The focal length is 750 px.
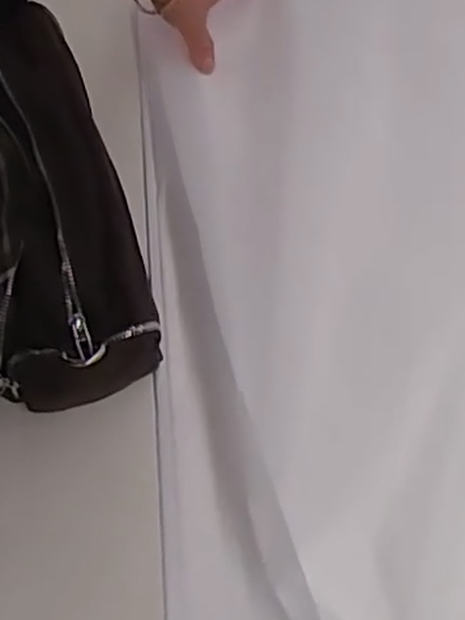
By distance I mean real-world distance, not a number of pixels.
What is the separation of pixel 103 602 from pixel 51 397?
0.522ft

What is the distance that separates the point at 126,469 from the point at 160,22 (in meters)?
0.340

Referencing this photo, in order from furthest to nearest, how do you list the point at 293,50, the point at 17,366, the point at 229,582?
the point at 293,50 > the point at 229,582 > the point at 17,366

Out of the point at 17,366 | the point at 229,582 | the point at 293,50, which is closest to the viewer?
the point at 17,366

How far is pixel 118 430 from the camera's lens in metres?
0.565

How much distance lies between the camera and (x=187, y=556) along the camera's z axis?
21.29 inches

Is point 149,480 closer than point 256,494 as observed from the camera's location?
No

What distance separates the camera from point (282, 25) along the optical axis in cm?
64.3

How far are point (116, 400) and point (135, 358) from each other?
3.36 inches

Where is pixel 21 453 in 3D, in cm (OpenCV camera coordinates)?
(-16.0, 10.9, 56.1)

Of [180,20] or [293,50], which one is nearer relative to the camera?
[180,20]

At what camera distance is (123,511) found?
55.7 cm

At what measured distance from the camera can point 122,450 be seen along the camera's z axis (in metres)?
0.563

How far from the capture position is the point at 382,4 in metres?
0.654

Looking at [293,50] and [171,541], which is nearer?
[171,541]

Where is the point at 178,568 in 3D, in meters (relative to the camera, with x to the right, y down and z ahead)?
(-0.040, 0.188, 0.543)

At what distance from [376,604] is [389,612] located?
0.034 ft

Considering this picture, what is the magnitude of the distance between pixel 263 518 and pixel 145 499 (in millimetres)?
110

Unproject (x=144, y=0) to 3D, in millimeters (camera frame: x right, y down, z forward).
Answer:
(-67, -236, 572)

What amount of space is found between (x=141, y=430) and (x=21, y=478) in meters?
0.098

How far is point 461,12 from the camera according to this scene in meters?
0.661

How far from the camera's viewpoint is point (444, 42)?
0.658 metres

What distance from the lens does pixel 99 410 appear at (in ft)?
1.863
